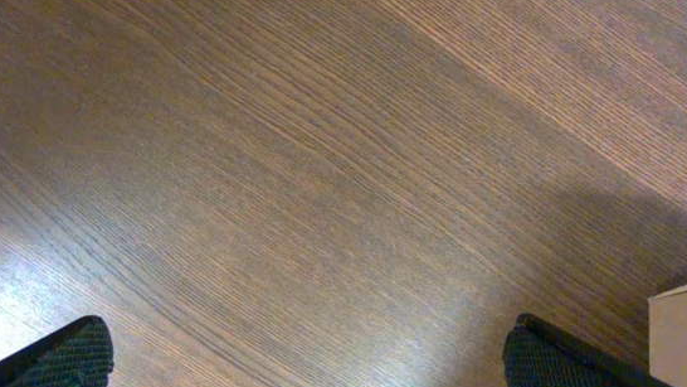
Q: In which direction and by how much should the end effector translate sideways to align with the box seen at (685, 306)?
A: Something like 22.2 cm right.
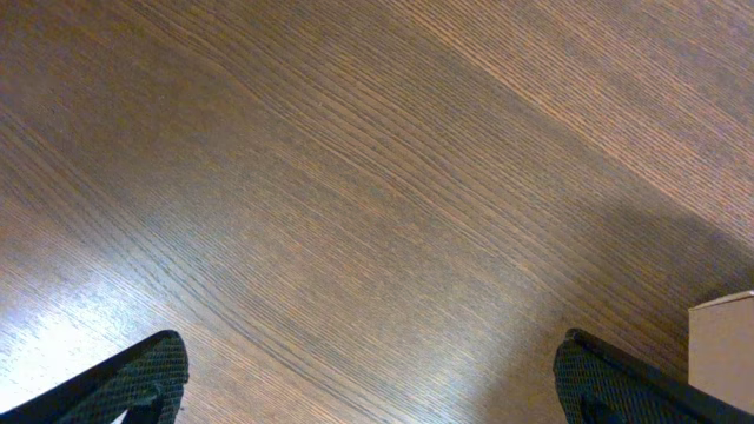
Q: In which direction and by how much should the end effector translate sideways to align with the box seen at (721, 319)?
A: Something like 22.0 cm right.
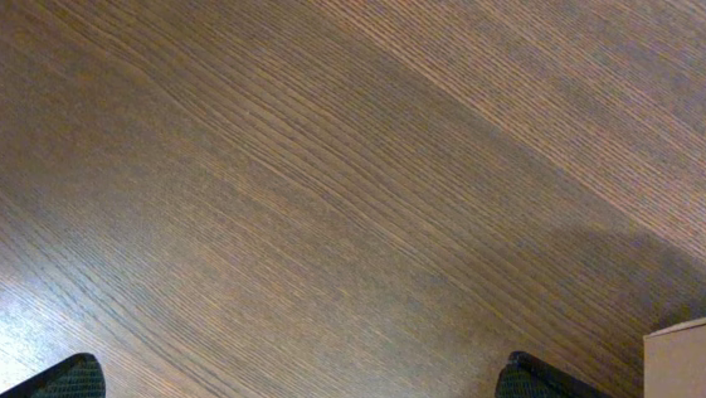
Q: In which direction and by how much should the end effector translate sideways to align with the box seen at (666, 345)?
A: Something like 21.9 cm right.
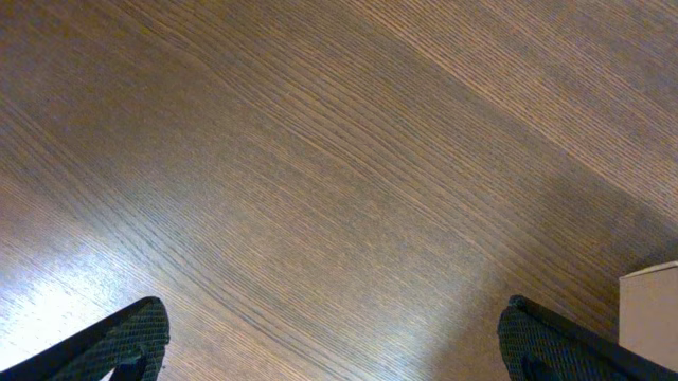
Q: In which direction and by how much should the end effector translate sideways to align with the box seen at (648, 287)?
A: Something like 21.6 cm right.
